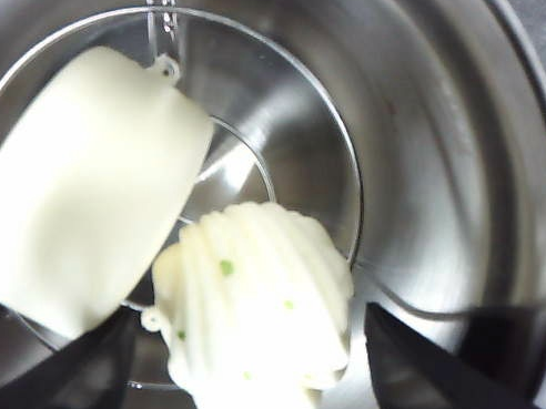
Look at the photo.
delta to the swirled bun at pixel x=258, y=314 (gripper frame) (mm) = right: 1, up: 7 and back: 7
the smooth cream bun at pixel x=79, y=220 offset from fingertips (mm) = left: 35, up: 33 and back: 13
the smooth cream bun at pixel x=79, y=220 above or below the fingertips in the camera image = above
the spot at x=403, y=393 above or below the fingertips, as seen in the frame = below
